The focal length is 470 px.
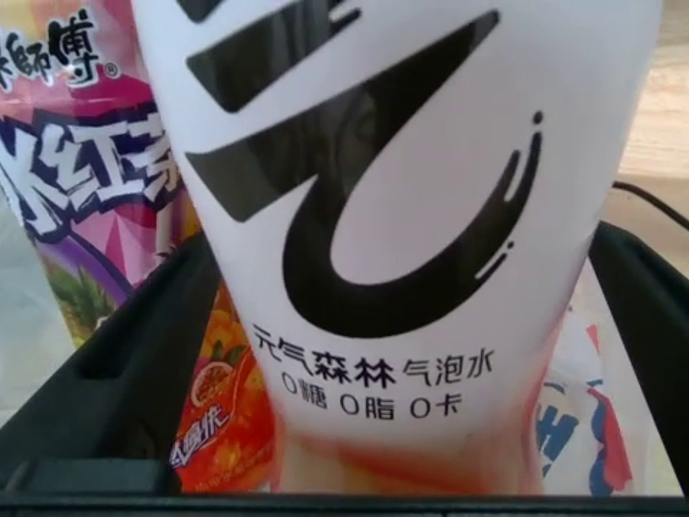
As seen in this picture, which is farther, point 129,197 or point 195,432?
point 195,432

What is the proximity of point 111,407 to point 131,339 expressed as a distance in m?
0.02

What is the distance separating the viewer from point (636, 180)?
0.35 m

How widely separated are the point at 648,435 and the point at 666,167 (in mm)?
270

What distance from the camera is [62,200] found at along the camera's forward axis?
9.5 cm

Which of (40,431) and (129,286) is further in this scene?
(129,286)

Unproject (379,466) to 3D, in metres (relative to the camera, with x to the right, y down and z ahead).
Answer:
(0.006, 0.036, 0.080)

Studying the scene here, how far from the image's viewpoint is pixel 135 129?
0.09 metres

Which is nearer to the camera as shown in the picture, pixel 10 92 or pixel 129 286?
pixel 10 92

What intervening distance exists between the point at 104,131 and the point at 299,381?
5.8 cm

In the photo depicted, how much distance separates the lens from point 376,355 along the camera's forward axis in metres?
0.07

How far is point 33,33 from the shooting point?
0.260 ft

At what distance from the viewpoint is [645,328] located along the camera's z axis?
95 millimetres

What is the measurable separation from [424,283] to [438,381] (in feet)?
0.06

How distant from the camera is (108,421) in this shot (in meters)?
0.07

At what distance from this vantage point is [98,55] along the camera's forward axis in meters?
0.08

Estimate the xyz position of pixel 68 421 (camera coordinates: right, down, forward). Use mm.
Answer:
(-40, 24, 70)
